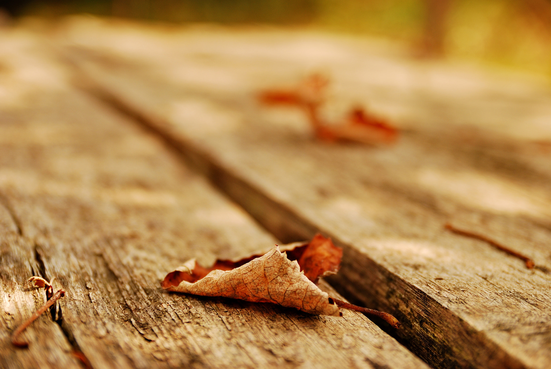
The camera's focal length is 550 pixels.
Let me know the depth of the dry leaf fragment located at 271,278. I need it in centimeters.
16.3
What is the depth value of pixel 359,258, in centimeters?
18.8
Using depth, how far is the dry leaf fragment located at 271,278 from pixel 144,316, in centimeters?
3.8
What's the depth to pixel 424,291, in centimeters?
16.5
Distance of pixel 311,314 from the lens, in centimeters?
16.2
